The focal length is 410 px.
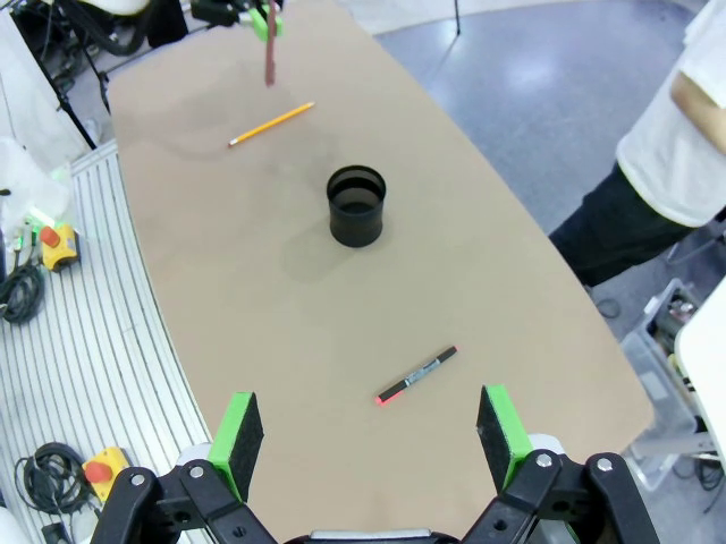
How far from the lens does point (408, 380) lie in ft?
1.783

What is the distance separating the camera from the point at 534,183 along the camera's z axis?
1817 mm

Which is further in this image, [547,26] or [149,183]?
[547,26]

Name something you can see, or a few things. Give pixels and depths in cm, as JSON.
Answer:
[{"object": "red emergency button", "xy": [100, 468], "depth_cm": 52.7}, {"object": "marker", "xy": [415, 374], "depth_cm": 54.7}]

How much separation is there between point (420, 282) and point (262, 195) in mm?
296

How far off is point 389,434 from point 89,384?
23.38 inches

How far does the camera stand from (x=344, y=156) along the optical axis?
0.690 metres

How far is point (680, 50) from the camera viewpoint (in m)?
2.459

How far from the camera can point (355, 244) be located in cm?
61.7

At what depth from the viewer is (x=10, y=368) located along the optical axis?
66.7cm

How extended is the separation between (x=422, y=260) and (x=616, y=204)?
1.899 feet

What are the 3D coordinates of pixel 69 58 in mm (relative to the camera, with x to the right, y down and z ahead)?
(-2194, -1675, 2181)

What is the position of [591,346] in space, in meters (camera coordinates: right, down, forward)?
(0.354, 0.099, 0.567)

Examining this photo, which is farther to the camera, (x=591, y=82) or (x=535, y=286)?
(x=591, y=82)

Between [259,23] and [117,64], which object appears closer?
[259,23]

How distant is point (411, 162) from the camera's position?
68.7cm

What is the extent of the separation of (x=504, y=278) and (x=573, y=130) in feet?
6.054

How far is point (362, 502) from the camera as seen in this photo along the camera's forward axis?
0.491 m
